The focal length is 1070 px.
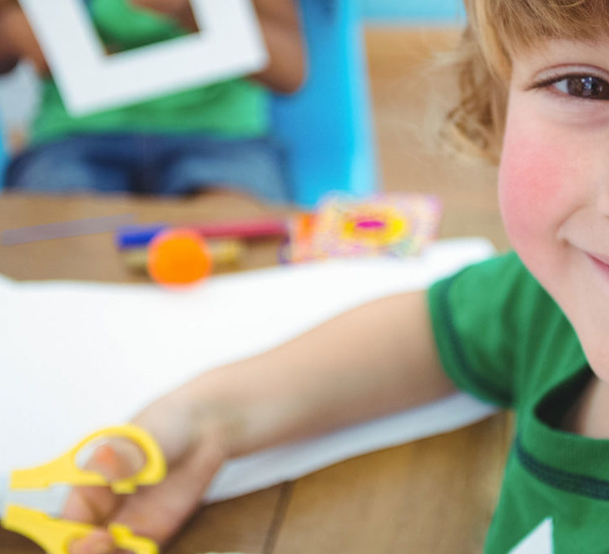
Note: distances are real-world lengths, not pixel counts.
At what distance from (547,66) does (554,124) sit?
0.02m

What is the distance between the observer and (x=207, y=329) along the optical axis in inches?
24.1

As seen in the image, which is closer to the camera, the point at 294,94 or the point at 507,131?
the point at 507,131

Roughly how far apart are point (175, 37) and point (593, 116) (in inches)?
30.0

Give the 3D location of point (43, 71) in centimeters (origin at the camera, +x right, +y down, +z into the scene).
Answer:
(-27, -21, 111)

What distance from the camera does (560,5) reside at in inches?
14.4

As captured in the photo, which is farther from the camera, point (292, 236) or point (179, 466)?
point (292, 236)

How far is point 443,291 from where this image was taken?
1.90 ft

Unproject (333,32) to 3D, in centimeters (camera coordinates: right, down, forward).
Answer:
(3, -25, 107)

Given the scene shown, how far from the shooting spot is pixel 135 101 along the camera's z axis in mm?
1124

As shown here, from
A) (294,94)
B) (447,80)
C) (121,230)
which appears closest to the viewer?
(447,80)

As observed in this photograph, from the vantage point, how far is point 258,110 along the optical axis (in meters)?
1.13

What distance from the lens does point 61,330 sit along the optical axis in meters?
0.61

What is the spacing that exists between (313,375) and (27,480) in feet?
0.46

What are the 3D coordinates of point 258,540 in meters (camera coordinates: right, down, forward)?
(-0.02, 0.11, 0.48)

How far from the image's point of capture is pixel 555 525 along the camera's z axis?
18.0 inches

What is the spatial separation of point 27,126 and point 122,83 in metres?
1.03

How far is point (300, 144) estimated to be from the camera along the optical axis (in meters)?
1.15

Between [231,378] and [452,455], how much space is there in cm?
11

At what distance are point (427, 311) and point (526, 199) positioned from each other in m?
0.18

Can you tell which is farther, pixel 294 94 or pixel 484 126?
pixel 294 94

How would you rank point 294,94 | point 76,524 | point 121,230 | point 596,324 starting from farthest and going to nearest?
point 294,94 → point 121,230 → point 76,524 → point 596,324

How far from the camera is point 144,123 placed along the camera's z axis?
1.11 meters
